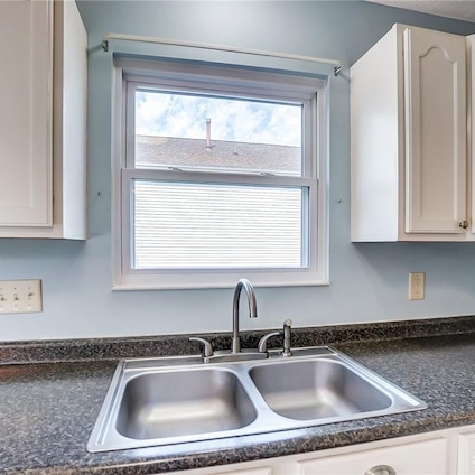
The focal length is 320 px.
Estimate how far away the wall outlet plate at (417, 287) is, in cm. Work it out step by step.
Edge pixels: (417, 271), (416, 300)
Actual span ~ 13.4 cm
Span in the image = sqrt((417 - 416)**2 + (300 - 271)**2) = 29 px
Distance = focal length * actual span / span in the image = 320 * 13.4 / 29 = 147.9 cm
